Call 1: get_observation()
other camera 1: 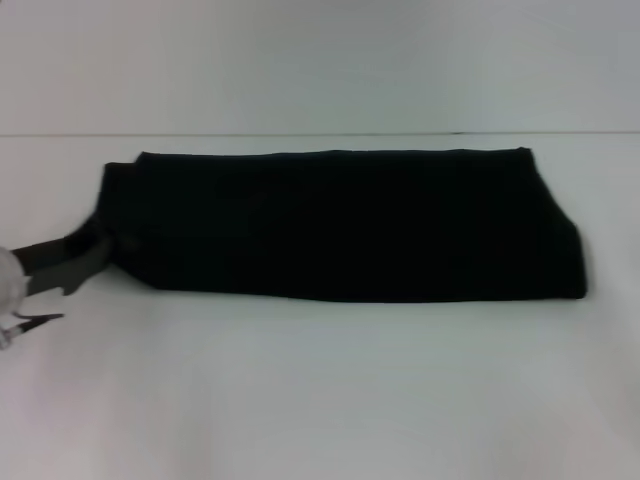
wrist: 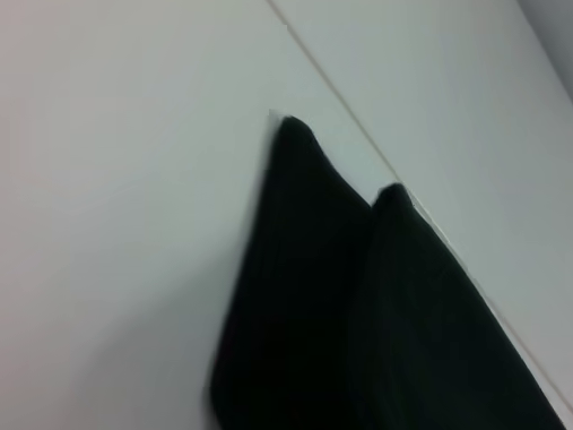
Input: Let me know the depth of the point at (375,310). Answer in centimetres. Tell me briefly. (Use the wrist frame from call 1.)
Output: About 26.7 cm.
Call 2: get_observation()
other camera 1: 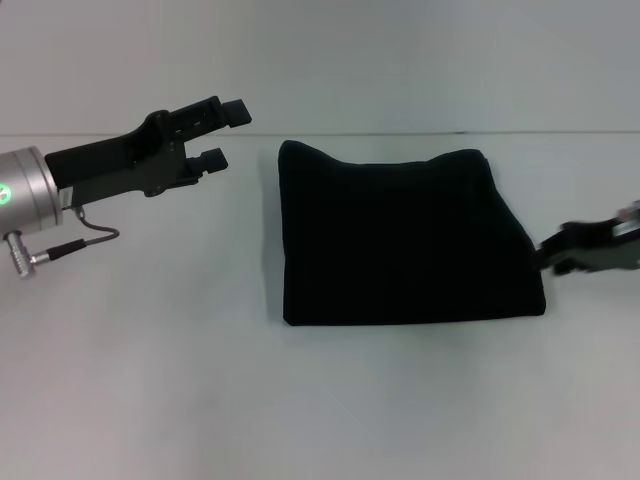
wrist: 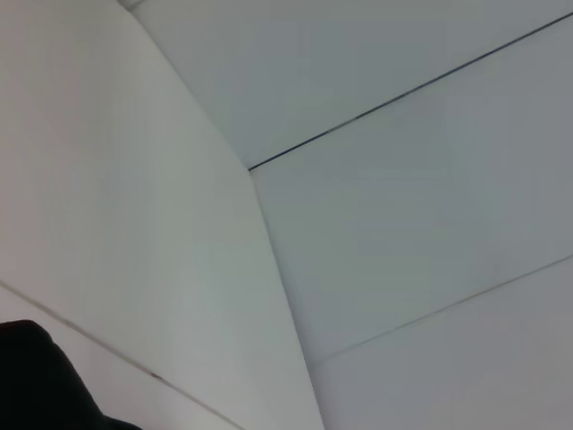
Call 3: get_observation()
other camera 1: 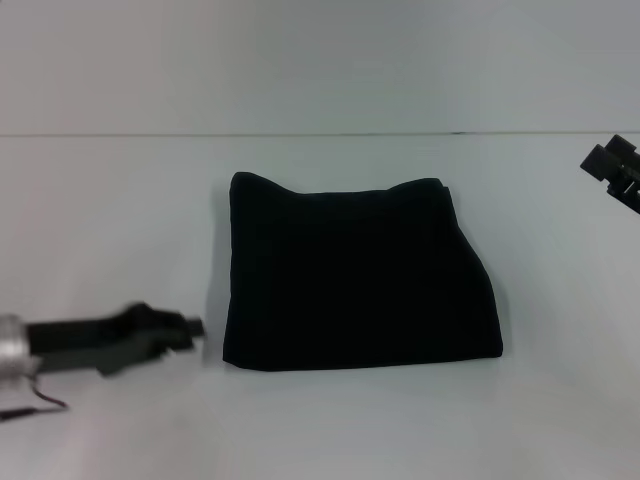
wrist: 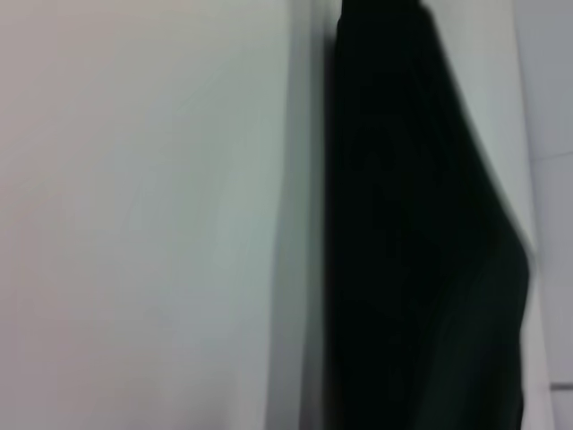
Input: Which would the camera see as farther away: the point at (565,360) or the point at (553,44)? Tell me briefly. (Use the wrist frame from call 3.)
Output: The more distant is the point at (553,44).
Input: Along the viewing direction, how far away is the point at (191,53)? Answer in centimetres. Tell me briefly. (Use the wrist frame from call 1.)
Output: The depth is 24.5 cm.
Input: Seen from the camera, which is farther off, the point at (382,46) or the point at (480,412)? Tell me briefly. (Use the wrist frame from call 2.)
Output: The point at (382,46) is further away.
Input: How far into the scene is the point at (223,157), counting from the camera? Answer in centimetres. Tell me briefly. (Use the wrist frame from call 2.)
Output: Looks like 109.5 cm.
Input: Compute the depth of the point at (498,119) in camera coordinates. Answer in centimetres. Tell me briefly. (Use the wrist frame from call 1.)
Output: 57.7 cm or so.
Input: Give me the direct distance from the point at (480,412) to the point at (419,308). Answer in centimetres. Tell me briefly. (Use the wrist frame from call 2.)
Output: About 16.8 cm apart.
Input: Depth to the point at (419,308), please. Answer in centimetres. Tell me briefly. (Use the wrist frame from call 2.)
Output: It's 99.8 cm away.
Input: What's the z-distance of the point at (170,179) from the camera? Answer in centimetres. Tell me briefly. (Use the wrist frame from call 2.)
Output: About 78.8 cm from the camera.
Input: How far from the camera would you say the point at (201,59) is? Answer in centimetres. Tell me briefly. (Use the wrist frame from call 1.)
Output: Around 24.9 cm.
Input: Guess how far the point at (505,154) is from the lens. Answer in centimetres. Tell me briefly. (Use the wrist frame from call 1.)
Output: Roughly 55.3 cm from the viewpoint.
